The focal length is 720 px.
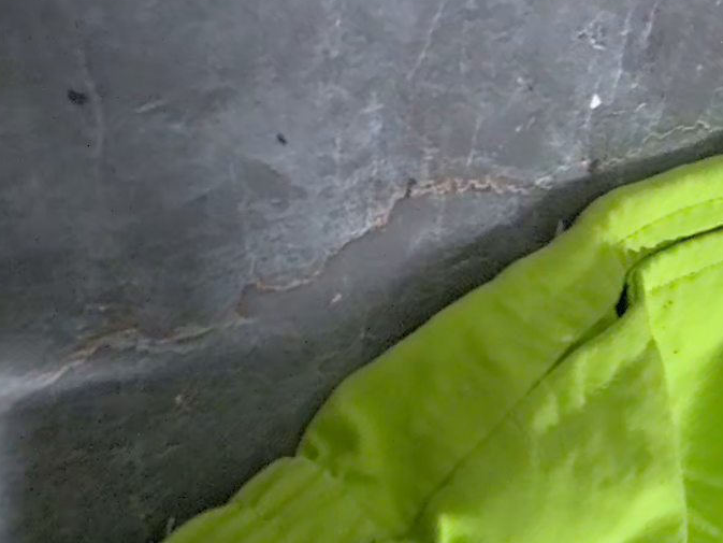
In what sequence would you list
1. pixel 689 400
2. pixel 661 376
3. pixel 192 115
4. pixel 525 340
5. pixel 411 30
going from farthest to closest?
pixel 689 400 > pixel 661 376 > pixel 525 340 > pixel 411 30 > pixel 192 115

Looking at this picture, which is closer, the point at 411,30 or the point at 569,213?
the point at 411,30

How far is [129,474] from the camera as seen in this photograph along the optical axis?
9.8cm

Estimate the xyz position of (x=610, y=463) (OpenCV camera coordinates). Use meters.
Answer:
(0.042, 0.031, 0.144)

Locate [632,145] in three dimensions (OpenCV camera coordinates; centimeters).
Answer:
(5.4, -2.5, 16.3)

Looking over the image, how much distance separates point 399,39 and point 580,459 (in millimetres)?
76

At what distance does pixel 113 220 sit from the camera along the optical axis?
8.4 cm

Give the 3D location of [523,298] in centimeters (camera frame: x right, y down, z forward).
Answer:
(2.8, 0.4, 14.1)

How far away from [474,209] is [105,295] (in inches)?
2.76

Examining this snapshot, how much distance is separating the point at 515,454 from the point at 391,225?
0.041 metres

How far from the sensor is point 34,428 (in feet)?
0.279

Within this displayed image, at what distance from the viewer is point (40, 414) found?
0.279 ft

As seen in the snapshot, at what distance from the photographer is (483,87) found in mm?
124

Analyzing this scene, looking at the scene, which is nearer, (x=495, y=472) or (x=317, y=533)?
(x=317, y=533)

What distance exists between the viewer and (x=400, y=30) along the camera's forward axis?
10.7cm

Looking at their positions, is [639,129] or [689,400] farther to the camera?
[689,400]

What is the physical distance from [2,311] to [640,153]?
136 millimetres

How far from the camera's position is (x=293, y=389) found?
0.380 feet

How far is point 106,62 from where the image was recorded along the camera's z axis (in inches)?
3.02

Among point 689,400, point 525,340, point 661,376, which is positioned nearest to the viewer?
point 525,340

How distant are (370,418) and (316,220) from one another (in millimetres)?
32

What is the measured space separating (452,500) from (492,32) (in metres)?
0.069

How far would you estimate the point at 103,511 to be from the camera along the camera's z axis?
0.097 meters
